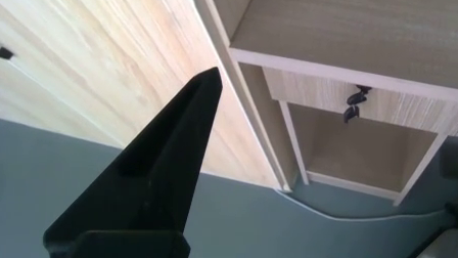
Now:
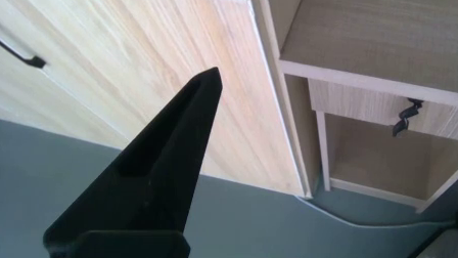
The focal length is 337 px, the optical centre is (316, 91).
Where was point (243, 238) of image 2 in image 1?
[222, 230]
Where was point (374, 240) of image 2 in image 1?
[351, 232]
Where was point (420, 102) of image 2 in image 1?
[367, 89]
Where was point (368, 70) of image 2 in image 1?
[314, 57]
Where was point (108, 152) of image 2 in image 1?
[90, 146]
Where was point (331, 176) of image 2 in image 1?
[308, 169]
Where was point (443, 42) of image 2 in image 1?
[389, 30]
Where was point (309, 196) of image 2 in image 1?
[287, 189]
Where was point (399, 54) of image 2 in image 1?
[345, 42]
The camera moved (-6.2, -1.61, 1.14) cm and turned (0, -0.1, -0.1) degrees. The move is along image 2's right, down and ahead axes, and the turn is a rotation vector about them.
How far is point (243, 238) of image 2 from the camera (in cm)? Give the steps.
Match in image 1: (222, 230)
Lens distortion: small
Corrected for the turn = (222, 230) rotated by (0, 0.1, 0.1) degrees = (222, 230)
Parallax in x = 222 - 243 = -21 px
Pixels from centre = 222 - 316 = -94 px
Depth = (focal length * move right - pixels from centre * move ahead) / parallax = (337 * (-6.2) - (-94) * 1.14) / (-21) = (-2089.4 - (-107.16)) / (-21) = -1982.24 / (-21) = 94.4 cm
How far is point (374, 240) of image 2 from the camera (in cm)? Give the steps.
Match in image 1: (351, 232)
Lens distortion: small
Corrected for the turn = (351, 232) rotated by (0, 0.1, 0.1) degrees = (351, 232)
Parallax in x = 351 - 374 = -23 px
Pixels from centre = 351 - 316 = 35 px
Depth = (focal length * move right - pixels from centre * move ahead) / parallax = (337 * (-6.2) - 35 * 1.14) / (-23) = (-2089.4 - 39.9) / (-23) = -2129.3 / (-23) = 92.6 cm
